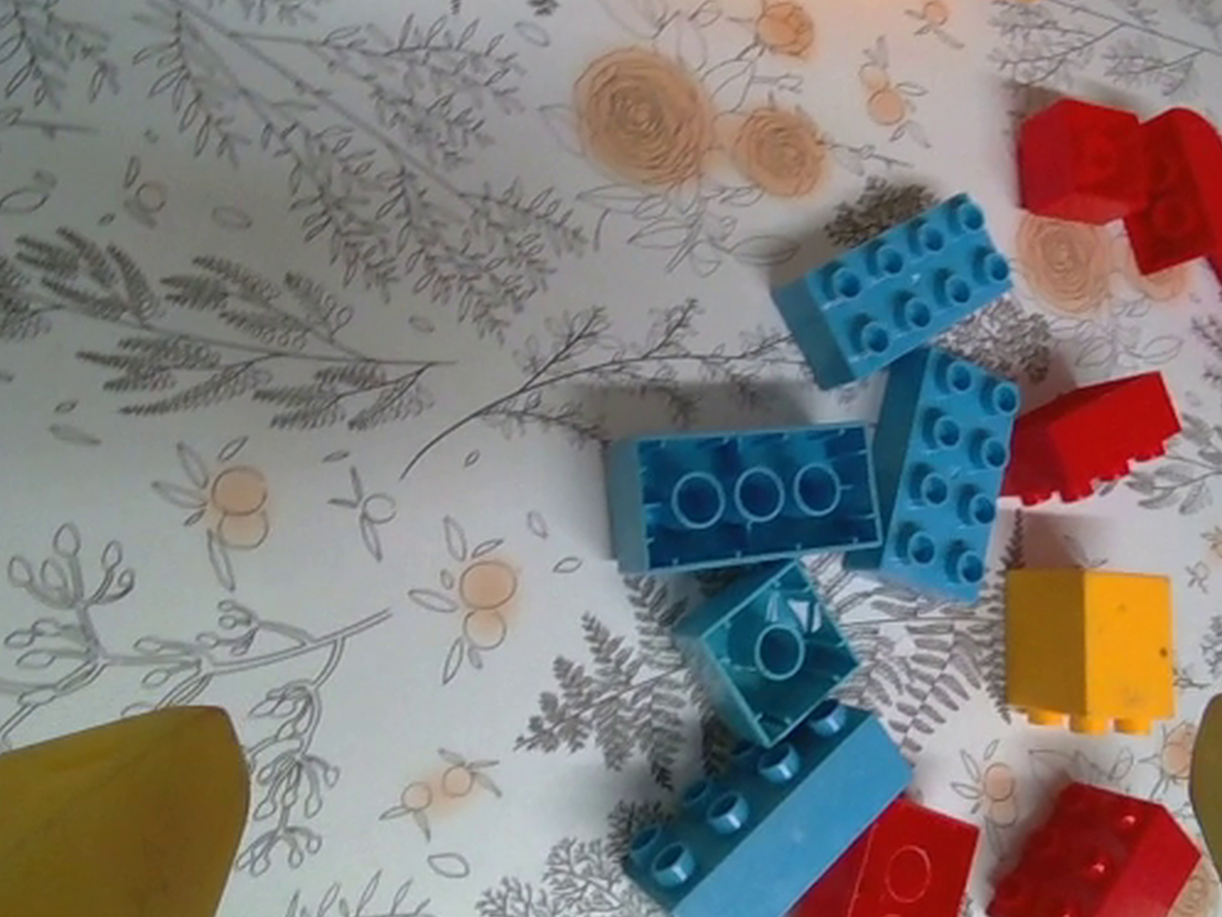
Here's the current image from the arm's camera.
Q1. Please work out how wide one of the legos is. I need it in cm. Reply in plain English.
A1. The span of one of the legos from edge to edge is 3.3 cm.

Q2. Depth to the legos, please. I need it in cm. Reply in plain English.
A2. Looking through the camera, the legos is about 23.6 cm away.

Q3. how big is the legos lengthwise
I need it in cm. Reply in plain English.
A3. Physically, the legos is about 6.7 cm in length.

